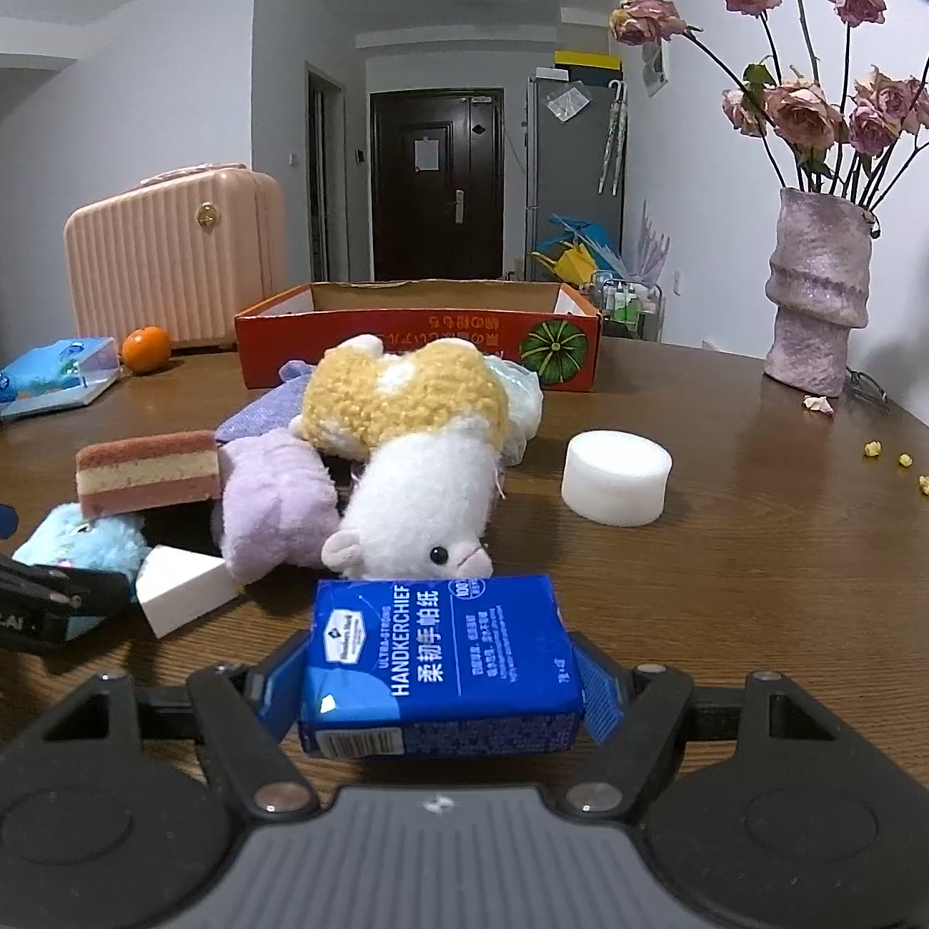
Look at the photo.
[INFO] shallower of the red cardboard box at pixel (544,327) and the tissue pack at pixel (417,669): The tissue pack
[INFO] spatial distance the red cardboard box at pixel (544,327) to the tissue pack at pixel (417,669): 14.4 in
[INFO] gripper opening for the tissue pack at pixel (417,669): 2.5 in
